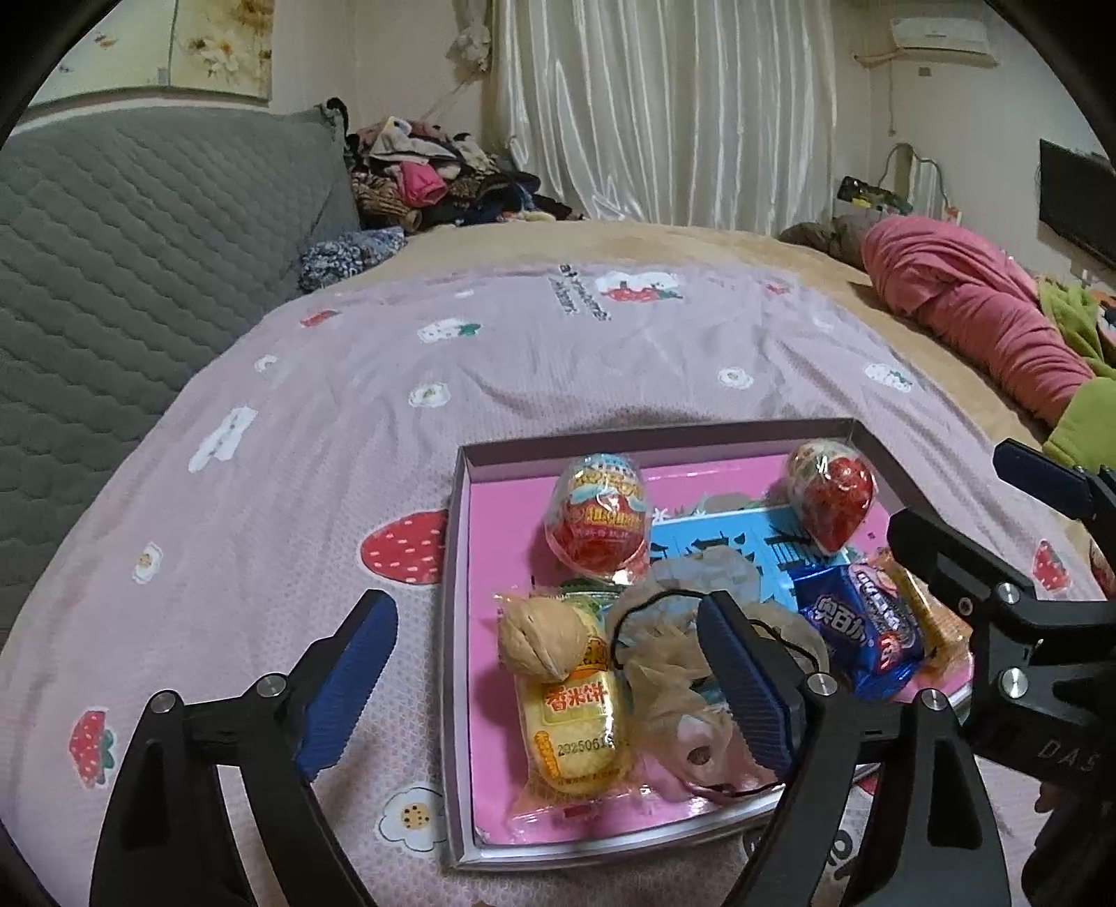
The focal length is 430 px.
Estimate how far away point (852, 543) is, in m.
0.229
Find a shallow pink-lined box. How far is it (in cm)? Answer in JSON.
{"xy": [457, 628], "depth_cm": 18.8}
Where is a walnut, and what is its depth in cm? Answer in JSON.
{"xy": [541, 639], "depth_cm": 14.5}
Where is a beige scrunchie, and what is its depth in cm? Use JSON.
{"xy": [670, 670], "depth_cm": 14.1}
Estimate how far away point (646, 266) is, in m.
0.692
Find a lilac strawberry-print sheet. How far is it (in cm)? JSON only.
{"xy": [489, 377], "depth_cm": 36.8}
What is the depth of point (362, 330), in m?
0.483
